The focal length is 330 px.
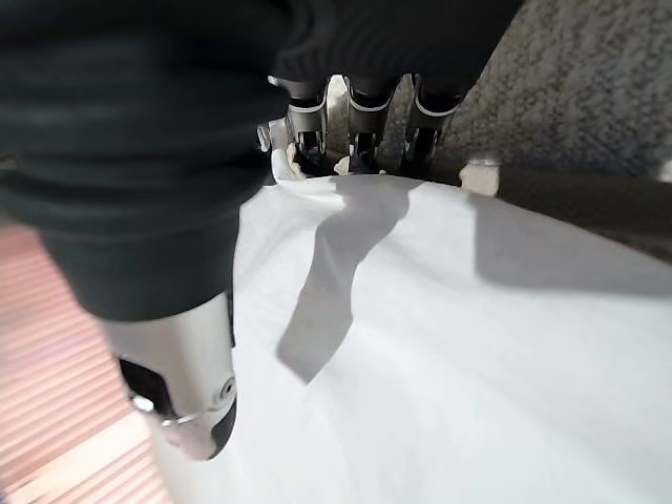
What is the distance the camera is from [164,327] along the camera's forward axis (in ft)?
0.220

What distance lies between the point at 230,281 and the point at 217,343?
1.5 cm

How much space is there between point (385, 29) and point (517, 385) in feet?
0.345

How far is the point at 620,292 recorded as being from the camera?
10.2 centimetres

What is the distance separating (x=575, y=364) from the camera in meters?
0.102

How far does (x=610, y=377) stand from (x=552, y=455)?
29 millimetres

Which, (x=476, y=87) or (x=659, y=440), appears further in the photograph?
(x=476, y=87)

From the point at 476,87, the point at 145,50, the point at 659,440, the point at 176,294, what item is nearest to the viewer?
the point at 145,50

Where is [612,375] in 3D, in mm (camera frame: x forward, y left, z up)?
(98, -87, -32)

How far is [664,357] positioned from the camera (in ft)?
0.310

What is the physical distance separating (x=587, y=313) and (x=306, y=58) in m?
0.111

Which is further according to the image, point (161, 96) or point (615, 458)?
point (615, 458)

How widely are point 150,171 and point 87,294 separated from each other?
28mm

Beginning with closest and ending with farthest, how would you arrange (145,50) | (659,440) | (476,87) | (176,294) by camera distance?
(145,50) < (176,294) < (659,440) < (476,87)

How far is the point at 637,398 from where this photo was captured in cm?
9.3

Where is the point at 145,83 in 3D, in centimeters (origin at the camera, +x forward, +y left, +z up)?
(4.2, 2.2, 2.3)

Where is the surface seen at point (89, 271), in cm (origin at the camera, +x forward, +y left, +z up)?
(5.8, 4.0, -0.1)

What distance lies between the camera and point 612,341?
0.101m

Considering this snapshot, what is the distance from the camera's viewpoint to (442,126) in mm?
123

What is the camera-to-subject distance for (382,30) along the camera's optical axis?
0.202 feet

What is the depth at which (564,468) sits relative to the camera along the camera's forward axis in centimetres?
9.3

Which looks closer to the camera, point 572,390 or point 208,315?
point 208,315

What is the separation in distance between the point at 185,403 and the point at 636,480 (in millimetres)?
119
